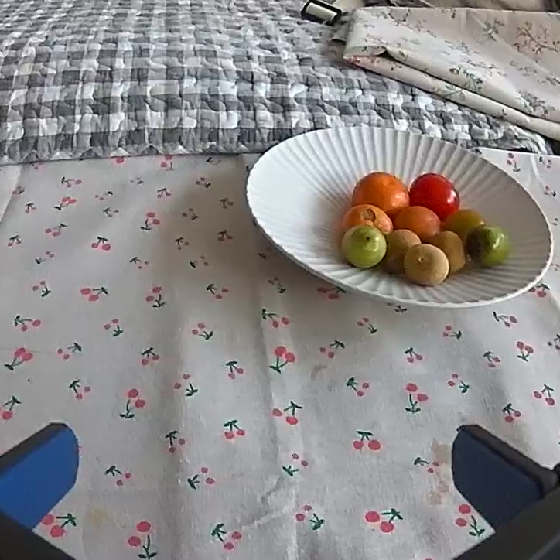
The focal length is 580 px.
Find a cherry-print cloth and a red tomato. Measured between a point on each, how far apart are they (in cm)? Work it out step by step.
Cherry-print cloth: at (265, 421), depth ≈ 29.6 cm
Red tomato: at (433, 191), depth ≈ 40.2 cm
Difference across the image ≈ 18.7 cm
Depth difference = 40.2 − 29.6 = 10.6 cm
Distance = √(difference across the image² + depth difference²) = √(18.7² + 10.6²) = 21.5 cm
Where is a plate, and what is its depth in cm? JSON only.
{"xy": [300, 184], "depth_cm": 42.4}
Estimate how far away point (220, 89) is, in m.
0.489
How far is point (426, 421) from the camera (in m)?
0.302
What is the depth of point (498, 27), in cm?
61.6
